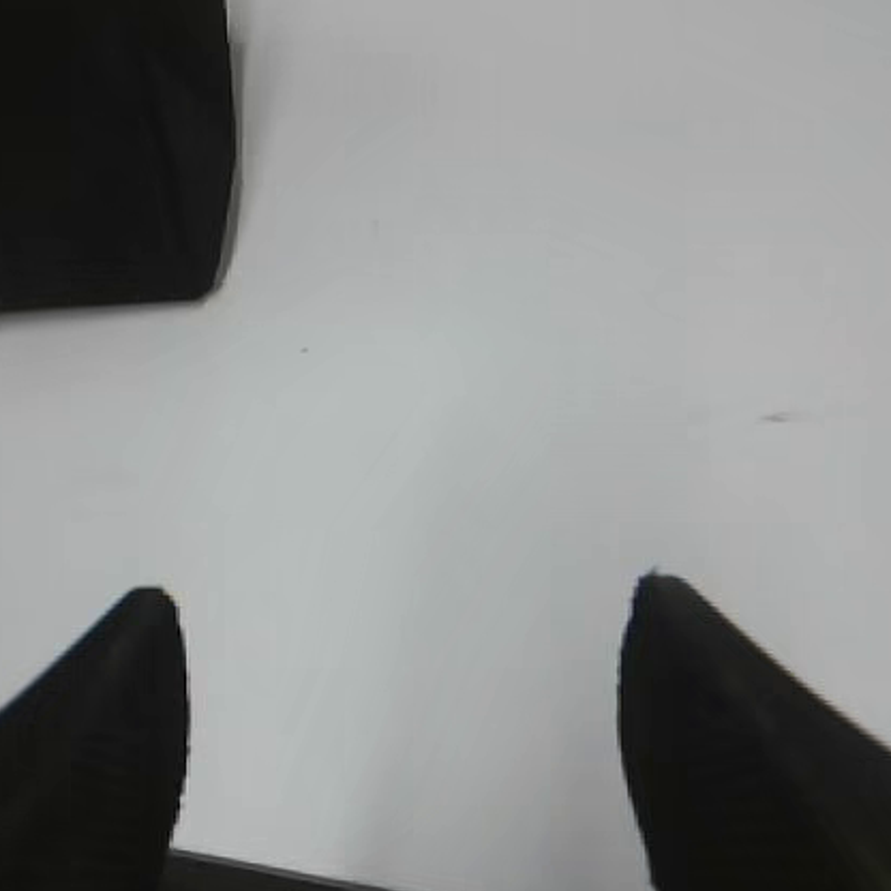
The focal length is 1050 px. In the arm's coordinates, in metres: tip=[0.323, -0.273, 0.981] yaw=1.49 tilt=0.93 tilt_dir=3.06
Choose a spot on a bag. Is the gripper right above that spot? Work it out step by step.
Bag: pixel (50, 146)
Going straight down, the gripper lands at: (400, 886)
Offset right in the image ≈ -0.115 m
Offset up in the image ≈ 0.227 m
Image right, in the arm's axes = (cos(yaw), sin(yaw)) = (cos(1.49), sin(1.49)) = (0.081, 0.997)
Image up, in the arm's axes = (-sin(yaw), cos(yaw)) = (-0.997, 0.081)
Move = offset right × image right + offset up × image up = -0.115 × (0.081, 0.997) + 0.227 × (-0.997, 0.081) = (-0.236, -0.096) m
Target = tip + move = (0.323, -0.273) + (-0.236, -0.096) = (0.087, -0.369) m
Length of the move = √((-0.236)² + (-0.096)²) = 0.255 m
Lined up (within 0.02 m)? 0.255 ≥ 0.02, so no
